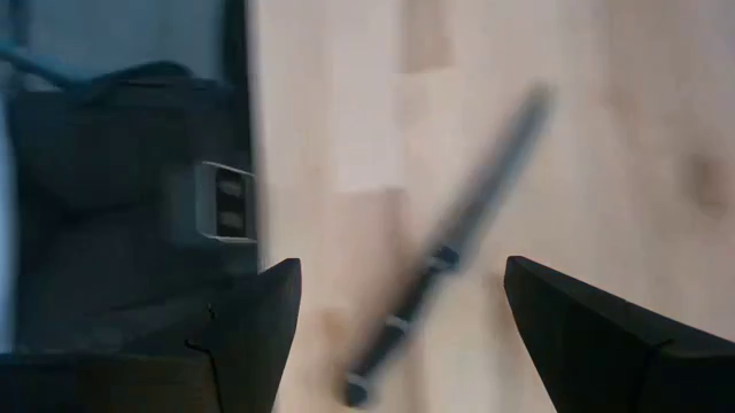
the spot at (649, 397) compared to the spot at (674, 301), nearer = the spot at (649, 397)
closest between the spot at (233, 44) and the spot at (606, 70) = the spot at (606, 70)
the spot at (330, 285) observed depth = 23 cm
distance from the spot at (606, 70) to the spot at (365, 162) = 14 cm
